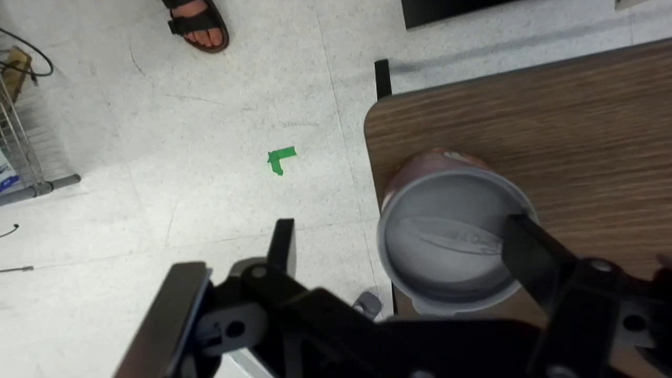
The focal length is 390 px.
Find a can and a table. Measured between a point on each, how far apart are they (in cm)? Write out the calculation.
Can: pixel (449, 236), depth ≈ 15.1 cm
Table: pixel (593, 157), depth ≈ 18.4 cm
Difference in the image plane ≈ 8.6 cm
Depth difference = 18.4 - 15.1 = 3.3 cm
Total distance = sqrt(difference in the image plane^2 + depth difference^2) = sqrt(8.6^2 + 3.3^2) = 9.2 cm
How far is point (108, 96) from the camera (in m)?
1.01
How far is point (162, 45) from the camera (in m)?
0.95
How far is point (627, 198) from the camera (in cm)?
18.6
